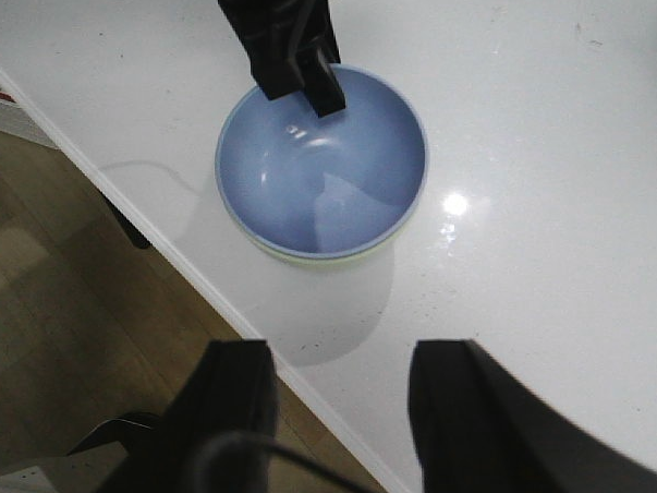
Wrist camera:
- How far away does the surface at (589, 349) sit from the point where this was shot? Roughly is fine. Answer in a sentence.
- The surface at (589, 349) has a depth from the camera of 36 cm.
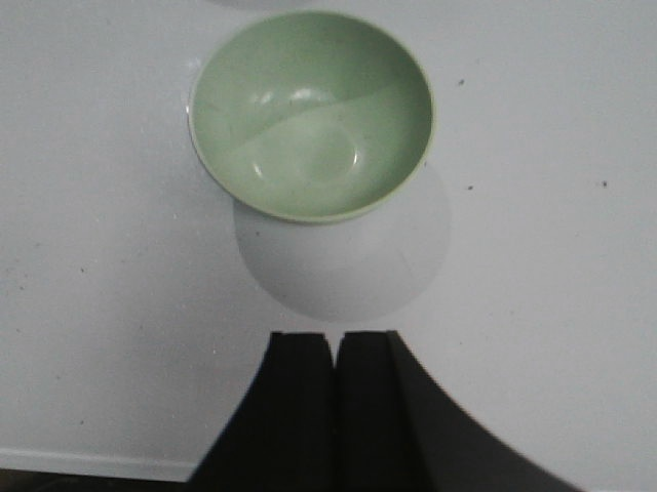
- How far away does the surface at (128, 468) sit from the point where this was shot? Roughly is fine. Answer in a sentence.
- The surface at (128, 468) has a depth from the camera of 27 cm.
